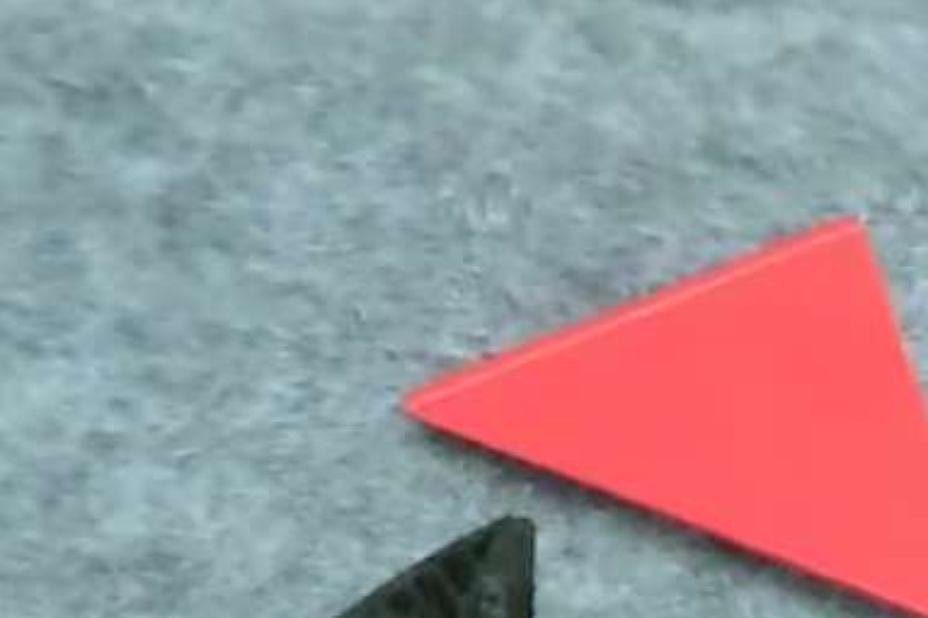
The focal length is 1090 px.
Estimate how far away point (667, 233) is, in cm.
15.6
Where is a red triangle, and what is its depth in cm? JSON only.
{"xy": [742, 403], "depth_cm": 15.3}
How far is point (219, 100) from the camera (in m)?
0.15
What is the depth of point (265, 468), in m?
0.15
